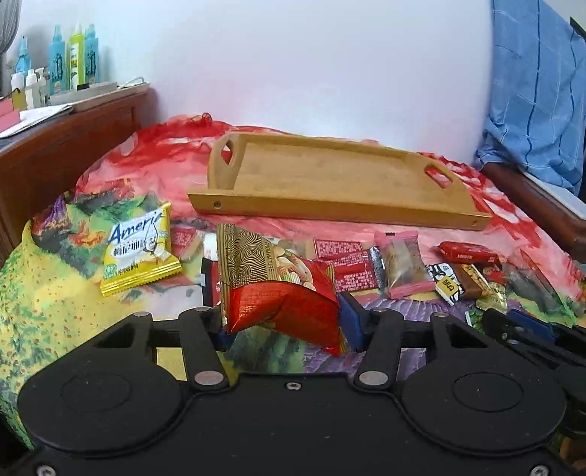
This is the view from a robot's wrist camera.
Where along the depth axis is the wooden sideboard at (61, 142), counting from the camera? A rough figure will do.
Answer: 320 millimetres
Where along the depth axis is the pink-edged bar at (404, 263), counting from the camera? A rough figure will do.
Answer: 232 millimetres
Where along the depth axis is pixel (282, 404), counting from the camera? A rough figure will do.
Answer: 54 millimetres
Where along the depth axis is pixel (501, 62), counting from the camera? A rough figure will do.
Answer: 483 millimetres
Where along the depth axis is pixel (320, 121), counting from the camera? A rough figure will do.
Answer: 684 millimetres
